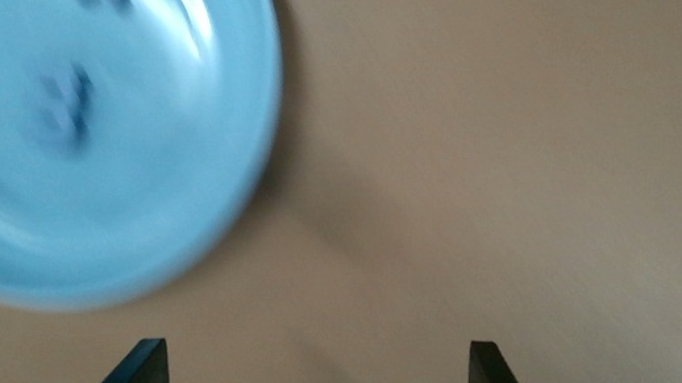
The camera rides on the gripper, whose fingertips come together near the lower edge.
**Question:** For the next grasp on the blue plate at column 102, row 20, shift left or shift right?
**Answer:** Left.

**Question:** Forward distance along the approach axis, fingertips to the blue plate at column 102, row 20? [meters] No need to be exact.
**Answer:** 0.07m.

